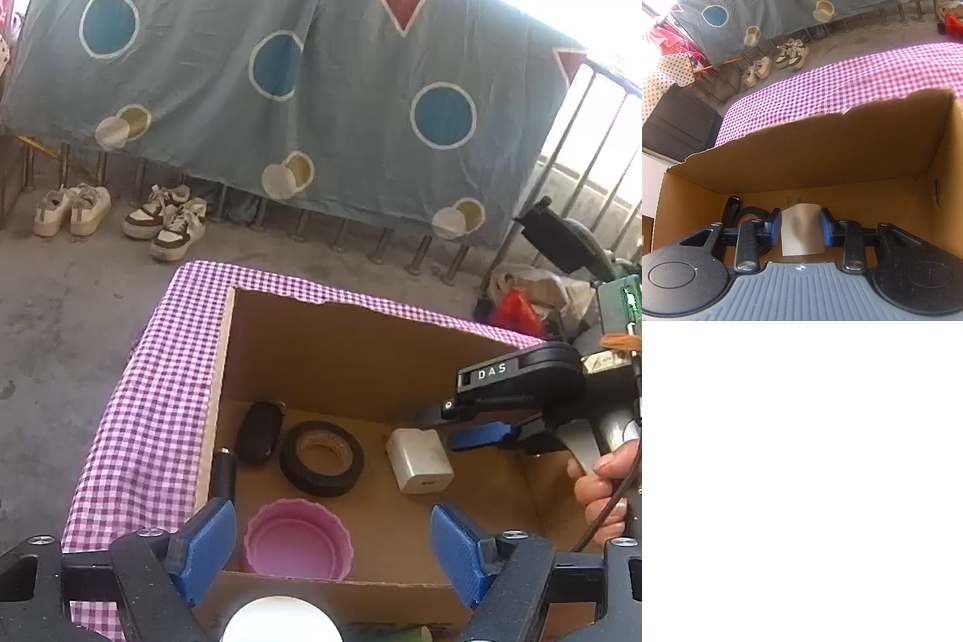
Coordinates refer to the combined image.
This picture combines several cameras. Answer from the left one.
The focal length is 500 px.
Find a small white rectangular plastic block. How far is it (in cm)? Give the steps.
Location: (420, 462)
Endpoints: (408, 428), (431, 494)
Size in the image = sqrt((431 - 408)^2 + (494 - 428)^2) = 70 px
Actual size: about 5.6 cm
Depth = focal length * actual size / size in the image = 500 * 5.6 / 70 = 40.0 cm
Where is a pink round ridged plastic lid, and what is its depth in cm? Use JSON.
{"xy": [298, 537], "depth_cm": 31.8}
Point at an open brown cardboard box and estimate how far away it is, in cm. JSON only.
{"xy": [366, 348], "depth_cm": 37.6}
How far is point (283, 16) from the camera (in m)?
1.075
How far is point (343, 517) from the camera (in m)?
0.351
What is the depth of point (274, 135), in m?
1.322
